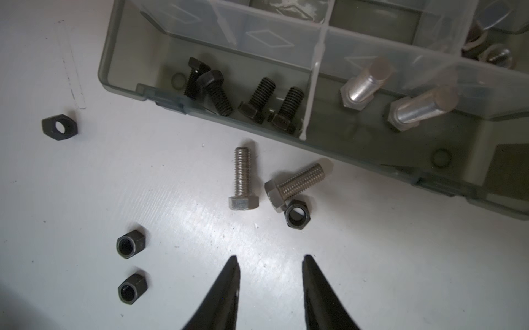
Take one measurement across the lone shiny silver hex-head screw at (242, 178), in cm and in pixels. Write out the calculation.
Actual size: about 4.9 cm
Opposite edges: (240, 147), (244, 210)
Apparent size = sqrt((244 - 240)^2 + (210 - 147)^2) = 63 px
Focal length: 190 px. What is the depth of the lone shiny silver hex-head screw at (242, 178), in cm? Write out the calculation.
Distance = focal length * actual size / apparent size = 190 * 4.9 / 63 = 14.8 cm
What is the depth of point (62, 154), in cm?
18.8
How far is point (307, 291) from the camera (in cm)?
8.7
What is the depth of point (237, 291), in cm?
9.4
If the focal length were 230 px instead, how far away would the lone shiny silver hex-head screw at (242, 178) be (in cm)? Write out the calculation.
Distance = focal length * actual size / apparent size = 230 * 4.9 / 63 = 17.9 cm
